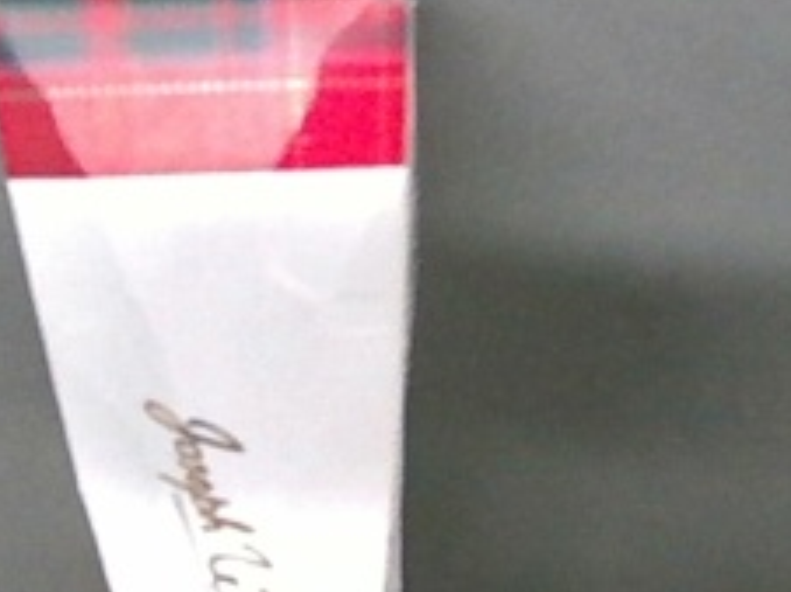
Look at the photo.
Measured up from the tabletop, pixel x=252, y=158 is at 101 millimeters.
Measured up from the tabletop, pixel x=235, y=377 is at 101 millimeters.
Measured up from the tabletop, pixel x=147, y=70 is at 100 millimeters.
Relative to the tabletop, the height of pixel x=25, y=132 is 100 millimeters.
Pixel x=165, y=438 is 101 millimeters above the tabletop.
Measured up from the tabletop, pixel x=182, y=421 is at 101 millimeters.
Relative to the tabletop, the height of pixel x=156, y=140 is 100 millimeters.
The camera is 225 millimeters above the tabletop.
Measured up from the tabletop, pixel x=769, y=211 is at 0 millimeters.
